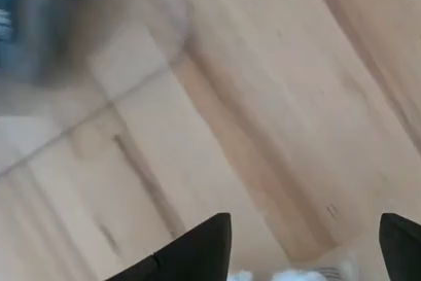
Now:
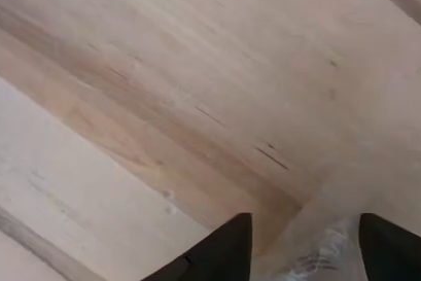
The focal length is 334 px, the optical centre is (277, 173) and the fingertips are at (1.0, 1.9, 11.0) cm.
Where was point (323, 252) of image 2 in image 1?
[340, 267]
